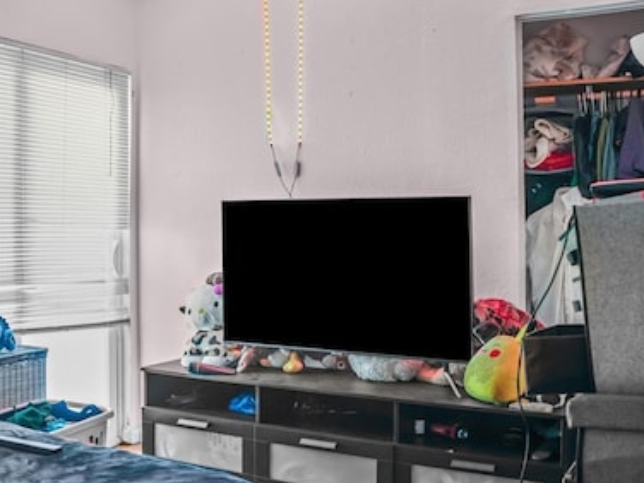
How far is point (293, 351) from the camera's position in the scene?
357 centimetres

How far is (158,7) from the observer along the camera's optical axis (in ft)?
14.1

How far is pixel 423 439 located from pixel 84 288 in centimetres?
195

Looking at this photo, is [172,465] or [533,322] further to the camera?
[533,322]

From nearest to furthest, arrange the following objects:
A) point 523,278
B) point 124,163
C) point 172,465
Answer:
point 172,465 < point 523,278 < point 124,163

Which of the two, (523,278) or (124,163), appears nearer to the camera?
(523,278)

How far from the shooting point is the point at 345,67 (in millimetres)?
3801

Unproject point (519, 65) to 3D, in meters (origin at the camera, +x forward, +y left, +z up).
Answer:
(3.48, -0.84, 0.75)

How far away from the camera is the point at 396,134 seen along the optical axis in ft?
12.1

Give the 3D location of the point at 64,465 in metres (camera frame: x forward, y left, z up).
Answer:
(1.63, 0.56, -0.49)

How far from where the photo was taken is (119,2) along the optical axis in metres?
4.24

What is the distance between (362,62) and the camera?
3.76 m

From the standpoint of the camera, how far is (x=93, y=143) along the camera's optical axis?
4.06 m

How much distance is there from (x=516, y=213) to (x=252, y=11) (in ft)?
5.55

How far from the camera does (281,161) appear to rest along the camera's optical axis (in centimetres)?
396

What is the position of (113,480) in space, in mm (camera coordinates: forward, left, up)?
(1532, 423, -486)

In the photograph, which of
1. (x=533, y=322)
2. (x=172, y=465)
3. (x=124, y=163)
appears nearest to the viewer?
(x=172, y=465)

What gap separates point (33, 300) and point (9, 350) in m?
0.50

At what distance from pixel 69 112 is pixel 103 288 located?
0.95 metres

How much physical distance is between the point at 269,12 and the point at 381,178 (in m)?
1.05

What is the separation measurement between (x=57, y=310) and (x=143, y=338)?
62cm

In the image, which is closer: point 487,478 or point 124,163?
point 487,478

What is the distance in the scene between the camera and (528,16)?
348 cm
